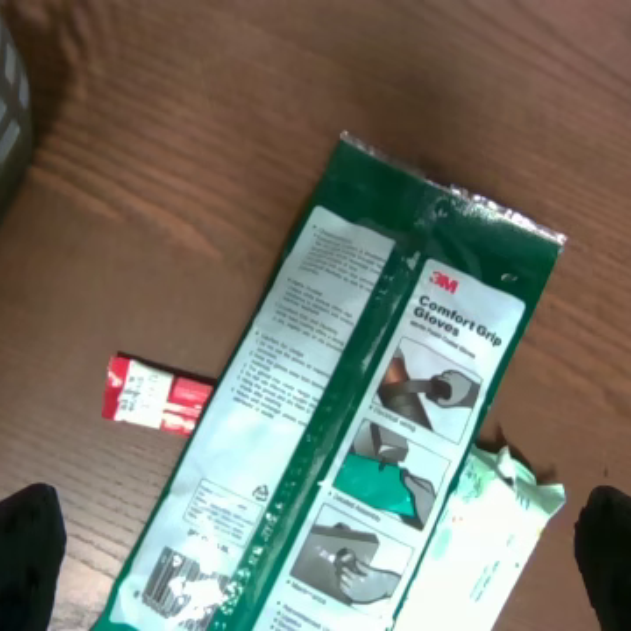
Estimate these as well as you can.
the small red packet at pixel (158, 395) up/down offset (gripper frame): Down: 10.2 centimetres
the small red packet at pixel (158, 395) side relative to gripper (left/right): Left
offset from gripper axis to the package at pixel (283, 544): Left: 1.6 centimetres, then down: 15.3 centimetres
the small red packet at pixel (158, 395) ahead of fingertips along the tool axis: 18.8 centimetres
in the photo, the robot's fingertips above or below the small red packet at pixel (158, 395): Below
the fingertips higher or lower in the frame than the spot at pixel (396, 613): Higher
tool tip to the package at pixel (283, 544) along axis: 13.3 centimetres
